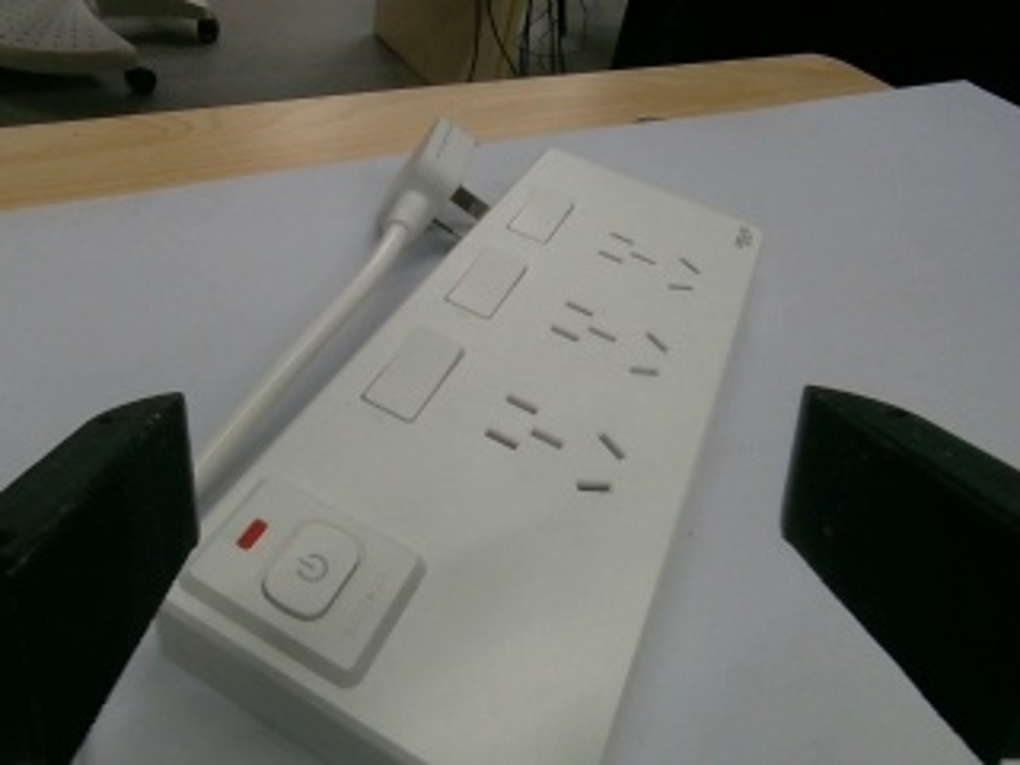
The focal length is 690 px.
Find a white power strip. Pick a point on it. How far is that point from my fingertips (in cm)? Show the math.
Where the fingertips would meet: pixel (477, 428), depth ≈ 11.4 cm
White power strip: pixel (409, 597), depth ≈ 13.1 cm
Forward = object depth − fingertip depth = 13.1 − 11.4 = 1.7 cm
Right of the fingertips ≈ -1.1 cm
Down from the fingertips ≈ 3.3 cm
Distance = √(forward² + right² + down²) = √(1.7² + (-1.1)² + 3.3²) = 3.9 cm
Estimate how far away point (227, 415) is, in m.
0.18
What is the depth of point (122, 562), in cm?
7.7
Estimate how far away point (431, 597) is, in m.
0.13
